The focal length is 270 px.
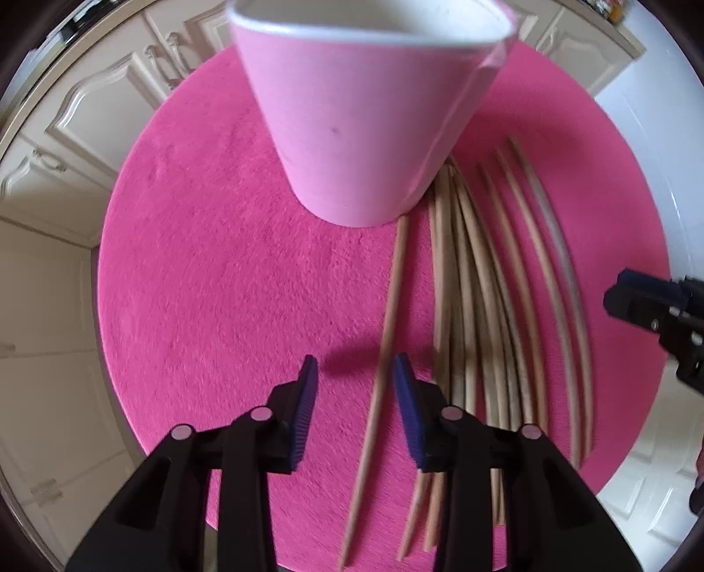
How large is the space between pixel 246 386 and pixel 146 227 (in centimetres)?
12.1

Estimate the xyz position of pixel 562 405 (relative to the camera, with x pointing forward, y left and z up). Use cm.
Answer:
(13.1, -14.1, -7.5)

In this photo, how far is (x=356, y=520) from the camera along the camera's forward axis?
121 millimetres

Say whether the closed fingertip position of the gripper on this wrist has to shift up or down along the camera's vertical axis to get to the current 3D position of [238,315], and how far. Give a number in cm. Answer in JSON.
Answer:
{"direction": "up", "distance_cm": 2.4}

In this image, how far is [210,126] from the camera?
14.1cm

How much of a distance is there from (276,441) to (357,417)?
0.069 meters

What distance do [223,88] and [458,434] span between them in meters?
0.249

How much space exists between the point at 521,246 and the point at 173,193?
0.220 meters

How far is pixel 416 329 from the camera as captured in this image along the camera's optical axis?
0.439ft

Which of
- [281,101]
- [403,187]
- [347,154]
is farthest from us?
[403,187]

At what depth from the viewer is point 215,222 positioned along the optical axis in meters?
0.136

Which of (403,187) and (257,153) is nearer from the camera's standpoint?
(403,187)

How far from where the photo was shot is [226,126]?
141 millimetres

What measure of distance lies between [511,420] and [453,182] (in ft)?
0.464

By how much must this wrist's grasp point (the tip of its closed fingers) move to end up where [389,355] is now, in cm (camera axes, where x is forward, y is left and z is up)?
(0.1, -1.8, 0.5)

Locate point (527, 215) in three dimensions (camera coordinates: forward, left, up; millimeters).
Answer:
(139, -108, 50)

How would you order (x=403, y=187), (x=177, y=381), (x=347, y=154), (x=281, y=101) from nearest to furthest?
(x=281, y=101), (x=347, y=154), (x=403, y=187), (x=177, y=381)

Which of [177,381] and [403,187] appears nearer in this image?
[403,187]

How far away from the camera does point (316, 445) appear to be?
127mm

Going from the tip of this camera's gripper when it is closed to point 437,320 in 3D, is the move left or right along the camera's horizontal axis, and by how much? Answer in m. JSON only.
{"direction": "right", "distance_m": 0.042}

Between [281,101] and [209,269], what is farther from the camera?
[209,269]

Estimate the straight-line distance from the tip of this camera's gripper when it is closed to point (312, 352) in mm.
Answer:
21

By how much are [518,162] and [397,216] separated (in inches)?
4.13

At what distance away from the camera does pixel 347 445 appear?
12.7 cm

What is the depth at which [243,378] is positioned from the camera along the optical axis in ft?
0.424

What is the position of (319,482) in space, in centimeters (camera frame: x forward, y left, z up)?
(12.5, 1.9, -10.5)

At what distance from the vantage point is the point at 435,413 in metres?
0.077
